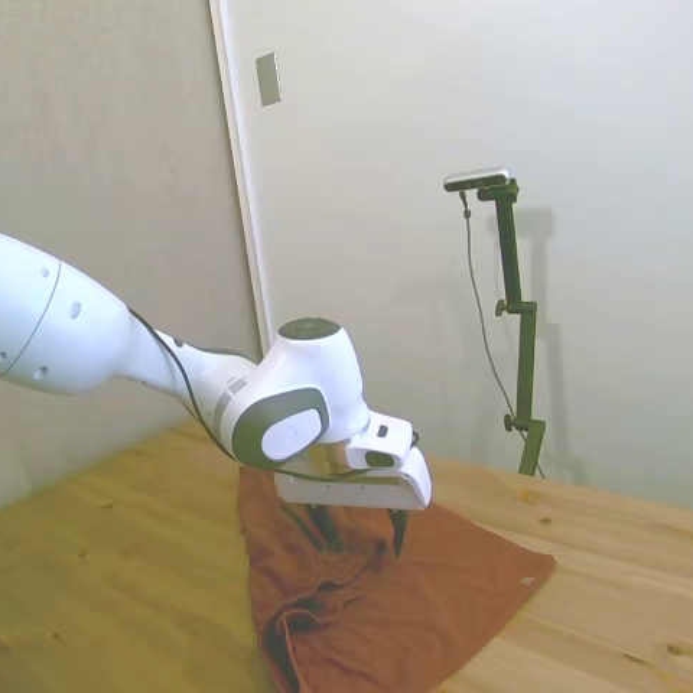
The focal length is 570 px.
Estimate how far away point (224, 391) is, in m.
0.619
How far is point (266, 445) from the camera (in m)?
0.580
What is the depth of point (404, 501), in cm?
68.8
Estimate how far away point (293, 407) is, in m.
0.582
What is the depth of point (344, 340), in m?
0.620
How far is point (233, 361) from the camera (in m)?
0.671
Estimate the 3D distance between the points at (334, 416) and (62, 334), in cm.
30.5
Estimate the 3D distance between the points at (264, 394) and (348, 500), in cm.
22.0
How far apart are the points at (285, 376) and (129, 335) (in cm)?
17.0
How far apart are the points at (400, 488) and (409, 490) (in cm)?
1.0
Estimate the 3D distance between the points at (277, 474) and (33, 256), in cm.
41.6
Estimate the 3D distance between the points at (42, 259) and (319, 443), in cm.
35.4
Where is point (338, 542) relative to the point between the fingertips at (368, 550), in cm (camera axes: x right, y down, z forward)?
-4.1, -1.0, 0.5
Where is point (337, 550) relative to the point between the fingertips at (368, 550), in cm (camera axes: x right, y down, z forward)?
-4.3, 0.2, 0.6
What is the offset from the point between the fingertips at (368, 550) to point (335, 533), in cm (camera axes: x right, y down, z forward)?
-4.6, -2.5, -0.3
